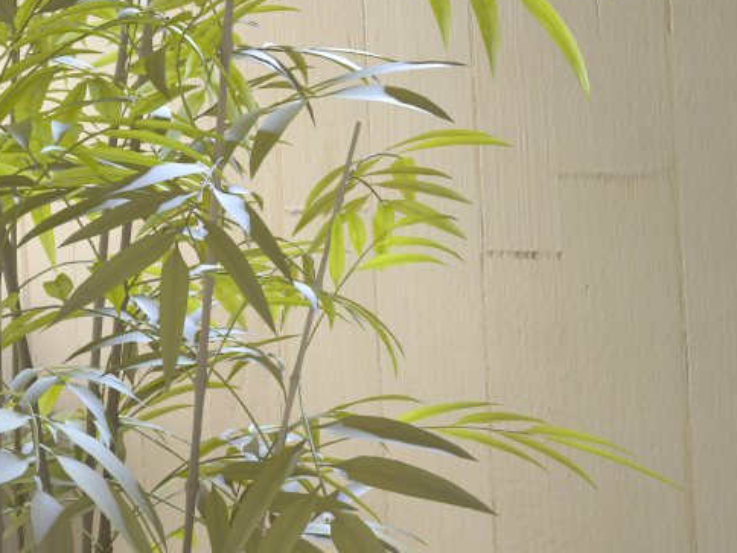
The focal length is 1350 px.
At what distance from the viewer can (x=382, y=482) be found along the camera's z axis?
0.87 meters

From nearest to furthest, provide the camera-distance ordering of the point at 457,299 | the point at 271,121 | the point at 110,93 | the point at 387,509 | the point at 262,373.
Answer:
the point at 271,121
the point at 110,93
the point at 457,299
the point at 387,509
the point at 262,373

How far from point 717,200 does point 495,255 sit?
295mm

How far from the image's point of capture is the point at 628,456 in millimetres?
1351

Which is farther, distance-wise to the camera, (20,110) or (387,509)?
(387,509)

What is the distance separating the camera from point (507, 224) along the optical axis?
145 cm

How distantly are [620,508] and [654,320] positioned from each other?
0.20 m

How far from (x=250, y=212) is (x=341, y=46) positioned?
831 mm

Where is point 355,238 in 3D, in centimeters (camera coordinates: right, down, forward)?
(-1, -3, 102)

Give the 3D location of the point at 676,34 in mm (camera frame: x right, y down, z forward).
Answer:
(293, -230, 1259)

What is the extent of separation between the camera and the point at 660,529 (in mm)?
1330

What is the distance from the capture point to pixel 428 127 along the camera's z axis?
1.53 meters

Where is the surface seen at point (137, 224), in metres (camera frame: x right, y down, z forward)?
(-0.34, -0.08, 2.02)

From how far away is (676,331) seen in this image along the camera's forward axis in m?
1.29

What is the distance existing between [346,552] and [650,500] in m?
0.58

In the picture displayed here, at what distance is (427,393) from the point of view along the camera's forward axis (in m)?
1.57

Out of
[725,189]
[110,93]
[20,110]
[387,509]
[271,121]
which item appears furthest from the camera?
[387,509]

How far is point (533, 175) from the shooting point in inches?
55.7

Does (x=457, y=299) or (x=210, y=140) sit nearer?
(x=210, y=140)

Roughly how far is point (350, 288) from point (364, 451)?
0.20 metres

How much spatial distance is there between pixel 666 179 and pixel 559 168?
0.14 m

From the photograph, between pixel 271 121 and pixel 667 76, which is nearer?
pixel 271 121

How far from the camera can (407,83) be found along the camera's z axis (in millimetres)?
1549
